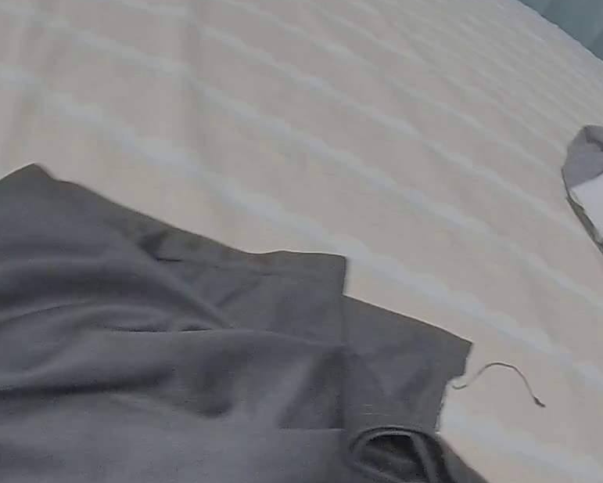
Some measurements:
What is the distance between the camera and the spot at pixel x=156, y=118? Roughly 11.1in.
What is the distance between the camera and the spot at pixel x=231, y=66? Roughly 13.4in.
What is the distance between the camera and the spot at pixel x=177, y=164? Roughly 10.2in.
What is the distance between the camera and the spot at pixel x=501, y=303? Roughly 10.1in.
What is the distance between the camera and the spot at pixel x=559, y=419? Roughly 8.3in.
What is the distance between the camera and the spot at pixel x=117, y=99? Roughly 11.2in.
